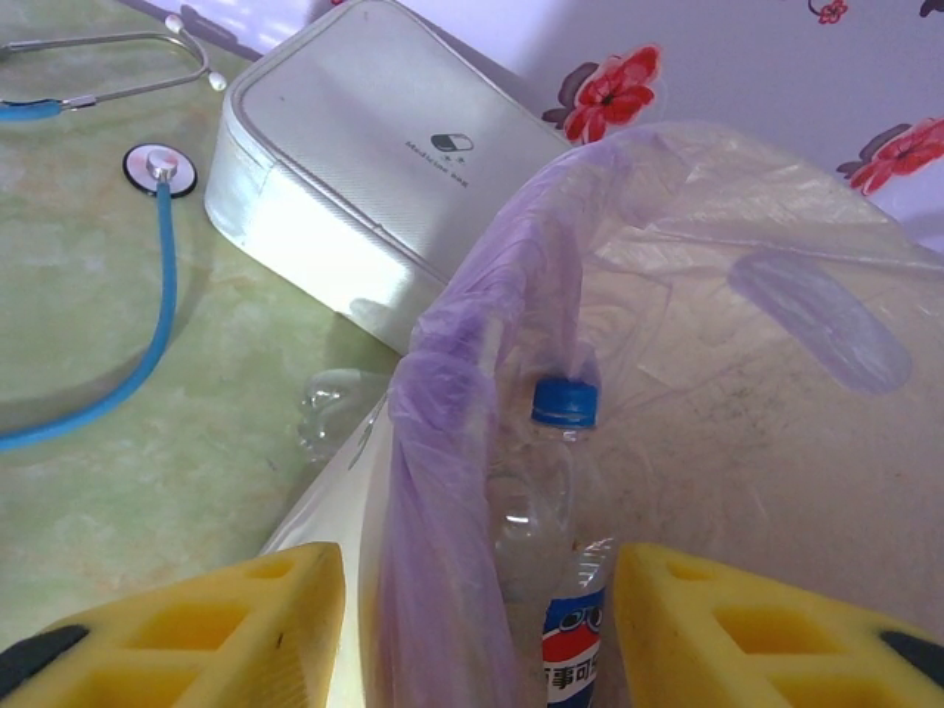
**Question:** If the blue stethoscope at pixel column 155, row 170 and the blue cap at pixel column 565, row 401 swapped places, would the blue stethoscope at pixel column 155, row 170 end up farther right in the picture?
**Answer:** yes

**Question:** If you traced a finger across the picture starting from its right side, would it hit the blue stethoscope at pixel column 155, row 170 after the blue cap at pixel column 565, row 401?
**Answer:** yes

